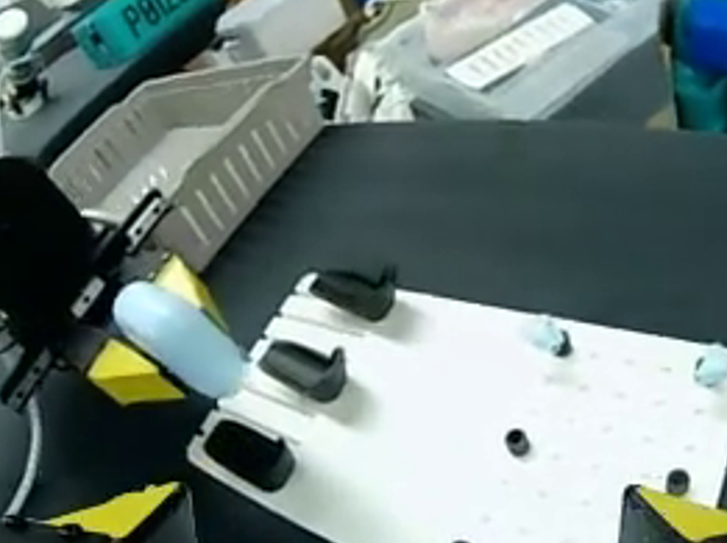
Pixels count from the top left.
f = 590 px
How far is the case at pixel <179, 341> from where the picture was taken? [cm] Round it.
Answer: Close to 20 cm.
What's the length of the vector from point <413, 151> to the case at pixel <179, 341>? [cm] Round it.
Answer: Approximately 34 cm.
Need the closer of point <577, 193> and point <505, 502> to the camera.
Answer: I'd say point <505, 502>.
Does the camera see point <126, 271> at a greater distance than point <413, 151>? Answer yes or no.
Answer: no
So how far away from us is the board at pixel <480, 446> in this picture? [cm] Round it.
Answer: That's 28 cm.
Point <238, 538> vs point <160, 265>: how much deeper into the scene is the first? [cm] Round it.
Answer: 6 cm, approximately.
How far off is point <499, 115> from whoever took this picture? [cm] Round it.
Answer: I'd say 62 cm.
